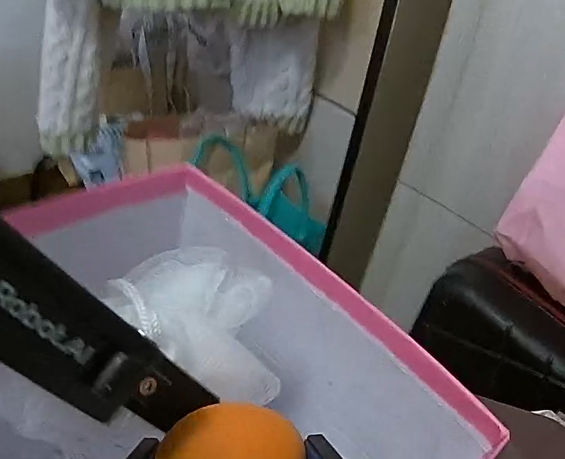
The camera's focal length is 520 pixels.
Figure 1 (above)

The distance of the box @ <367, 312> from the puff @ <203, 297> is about 8 centimetres.
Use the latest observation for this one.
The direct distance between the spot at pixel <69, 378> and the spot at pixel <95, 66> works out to 91 centimetres.
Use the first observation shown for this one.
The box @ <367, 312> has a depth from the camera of 21 centimetres.
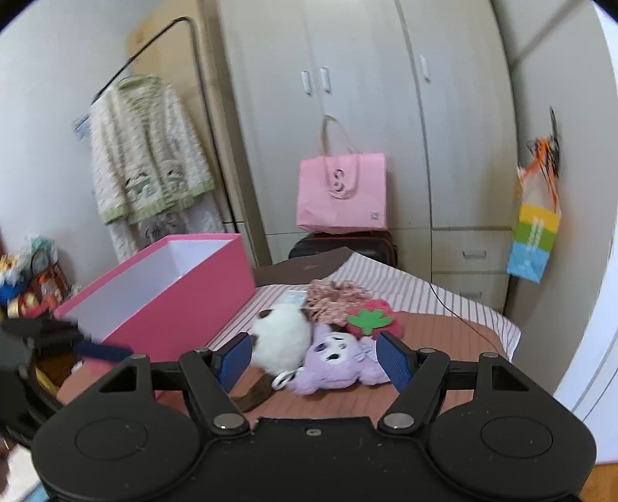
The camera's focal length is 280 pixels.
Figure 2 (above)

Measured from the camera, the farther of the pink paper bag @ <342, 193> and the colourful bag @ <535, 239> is the pink paper bag.
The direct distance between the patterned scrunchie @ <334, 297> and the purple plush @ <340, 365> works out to 13 centimetres.
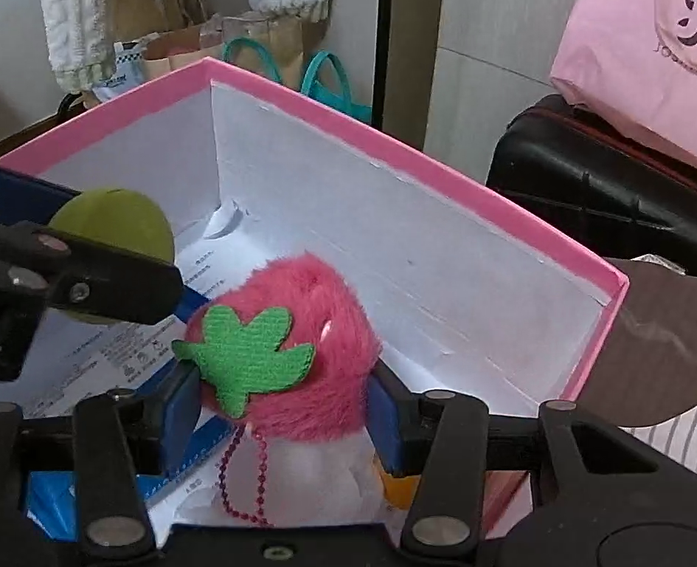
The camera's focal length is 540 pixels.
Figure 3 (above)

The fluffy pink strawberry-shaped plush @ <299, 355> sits 13 centimetres from the camera.
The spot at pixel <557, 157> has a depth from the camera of 65 centimetres.
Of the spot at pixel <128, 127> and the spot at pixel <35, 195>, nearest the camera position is the spot at pixel <35, 195>.
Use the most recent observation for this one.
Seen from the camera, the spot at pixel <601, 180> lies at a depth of 63 centimetres.
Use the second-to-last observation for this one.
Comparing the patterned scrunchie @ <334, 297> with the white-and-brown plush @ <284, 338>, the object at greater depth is the patterned scrunchie.
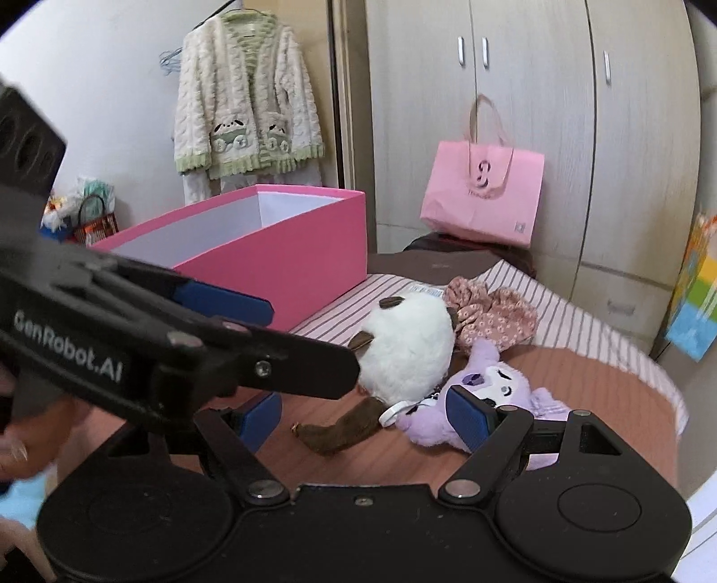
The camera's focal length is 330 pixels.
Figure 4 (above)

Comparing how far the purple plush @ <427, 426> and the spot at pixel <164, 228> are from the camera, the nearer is the purple plush @ <427, 426>.
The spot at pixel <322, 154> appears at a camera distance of 113 centimetres.
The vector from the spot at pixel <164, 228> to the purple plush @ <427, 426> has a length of 38 centimetres.
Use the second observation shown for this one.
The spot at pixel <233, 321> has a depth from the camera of 43 centimetres.
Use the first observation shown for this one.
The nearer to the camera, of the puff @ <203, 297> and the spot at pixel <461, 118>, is the puff @ <203, 297>.
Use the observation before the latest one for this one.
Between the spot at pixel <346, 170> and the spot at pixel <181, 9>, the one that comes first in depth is the spot at pixel <346, 170>.
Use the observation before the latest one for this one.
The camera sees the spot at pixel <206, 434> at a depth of 21 centimetres.
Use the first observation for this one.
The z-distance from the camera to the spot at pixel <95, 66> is 89 centimetres.
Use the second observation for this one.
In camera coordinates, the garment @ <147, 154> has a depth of 98 centimetres.
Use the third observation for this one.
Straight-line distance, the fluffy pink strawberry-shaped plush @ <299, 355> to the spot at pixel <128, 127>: 15 centimetres.
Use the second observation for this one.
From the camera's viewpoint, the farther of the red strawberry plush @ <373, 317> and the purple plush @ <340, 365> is the red strawberry plush.
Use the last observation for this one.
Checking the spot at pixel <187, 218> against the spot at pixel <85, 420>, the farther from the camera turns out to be the spot at pixel <187, 218>.
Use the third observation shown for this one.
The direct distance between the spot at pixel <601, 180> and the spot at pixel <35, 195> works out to 64 centimetres.
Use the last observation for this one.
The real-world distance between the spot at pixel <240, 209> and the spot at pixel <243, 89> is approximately 78 centimetres.
